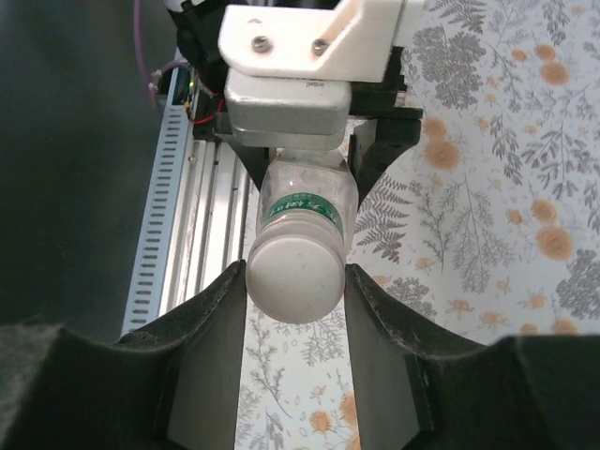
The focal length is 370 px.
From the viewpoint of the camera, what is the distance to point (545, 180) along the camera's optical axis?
0.47 m

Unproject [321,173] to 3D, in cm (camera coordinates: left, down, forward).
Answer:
(-1.0, -2.7, 20.1)

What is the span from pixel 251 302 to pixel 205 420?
355 mm

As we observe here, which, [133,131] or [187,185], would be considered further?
[133,131]

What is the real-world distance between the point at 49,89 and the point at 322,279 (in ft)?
2.02

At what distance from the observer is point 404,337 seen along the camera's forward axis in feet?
0.25

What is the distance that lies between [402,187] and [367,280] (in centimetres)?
37.6

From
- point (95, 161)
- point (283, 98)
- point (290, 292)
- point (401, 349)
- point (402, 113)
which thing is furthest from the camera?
point (95, 161)

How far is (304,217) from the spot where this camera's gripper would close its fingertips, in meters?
0.02

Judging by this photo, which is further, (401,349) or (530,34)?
(530,34)

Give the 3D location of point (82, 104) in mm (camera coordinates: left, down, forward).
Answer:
(326, -177, 545)

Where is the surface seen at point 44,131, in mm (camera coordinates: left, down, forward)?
(374, -134, 530)

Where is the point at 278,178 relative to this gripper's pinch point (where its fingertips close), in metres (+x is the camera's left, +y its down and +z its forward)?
(0.011, -0.044, 0.052)

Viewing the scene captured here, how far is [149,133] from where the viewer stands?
52.2 cm

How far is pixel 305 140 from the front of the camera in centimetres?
13.5

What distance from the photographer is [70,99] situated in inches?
21.58

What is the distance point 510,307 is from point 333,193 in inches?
13.10

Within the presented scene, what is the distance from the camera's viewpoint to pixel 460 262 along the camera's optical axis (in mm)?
439

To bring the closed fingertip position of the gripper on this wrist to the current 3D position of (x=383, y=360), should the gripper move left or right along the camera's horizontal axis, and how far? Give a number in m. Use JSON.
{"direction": "right", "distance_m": 0.020}

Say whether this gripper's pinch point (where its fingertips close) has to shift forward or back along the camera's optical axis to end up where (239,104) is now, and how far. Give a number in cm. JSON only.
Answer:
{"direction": "back", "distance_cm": 2.8}

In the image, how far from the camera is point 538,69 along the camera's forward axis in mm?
533

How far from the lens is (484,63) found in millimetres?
540

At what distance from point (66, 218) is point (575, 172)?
668 millimetres

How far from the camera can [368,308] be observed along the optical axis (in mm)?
99

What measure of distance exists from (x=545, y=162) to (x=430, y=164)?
0.491 ft

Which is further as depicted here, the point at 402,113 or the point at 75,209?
the point at 75,209

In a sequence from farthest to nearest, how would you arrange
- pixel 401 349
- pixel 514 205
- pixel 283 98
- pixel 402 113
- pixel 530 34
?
pixel 530 34 > pixel 514 205 > pixel 402 113 > pixel 283 98 > pixel 401 349
